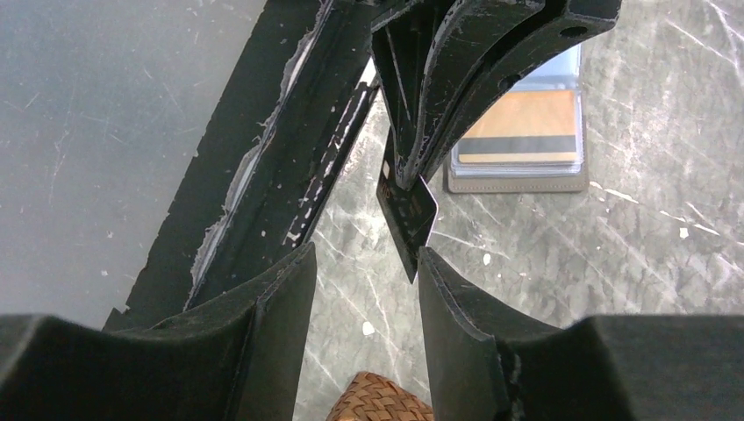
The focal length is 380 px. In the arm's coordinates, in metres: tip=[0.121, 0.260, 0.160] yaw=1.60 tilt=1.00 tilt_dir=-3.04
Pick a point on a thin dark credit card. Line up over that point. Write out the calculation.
Thin dark credit card: at (408, 215)
Going straight down, the gripper lands at: (396, 256)
Error right in the image ≈ 0.015 m
Error up in the image ≈ 0.022 m
Image right, in the arm's axes = (cos(yaw), sin(yaw)) = (cos(1.60), sin(1.60)) = (-0.029, 1.000)
Image up, in the arm's axes = (-sin(yaw), cos(yaw)) = (-1.000, -0.029)
Move = error right × image right + error up × image up = 0.015 × (-0.029, 1.000) + 0.022 × (-1.000, -0.029) = (-0.022, 0.014) m
New position = tip + move = (0.121, 0.260) + (-0.022, 0.014) = (0.099, 0.274) m
Length of the move = √((-0.022)² + 0.014²) = 0.026 m
Lined up to begin with (within 0.02 m)? 0.026 ≥ 0.02, so no
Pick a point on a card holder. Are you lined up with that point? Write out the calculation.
Card holder: at (526, 132)
Going straight down, the gripper lands at: (396, 256)
Error right in the image ≈ 0.100 m
Error up in the image ≈ 0.093 m
Image right, in the arm's axes = (cos(yaw), sin(yaw)) = (cos(1.60), sin(1.60)) = (-0.029, 1.000)
Image up, in the arm's axes = (-sin(yaw), cos(yaw)) = (-1.000, -0.029)
Move = error right × image right + error up × image up = 0.100 × (-0.029, 1.000) + 0.093 × (-1.000, -0.029) = (-0.096, 0.097) m
New position = tip + move = (0.121, 0.260) + (-0.096, 0.097) = (0.025, 0.357) m
Length of the move = √((-0.096)² + 0.097²) = 0.136 m
Lined up (within 0.02 m)? 0.136 ≥ 0.02, so no
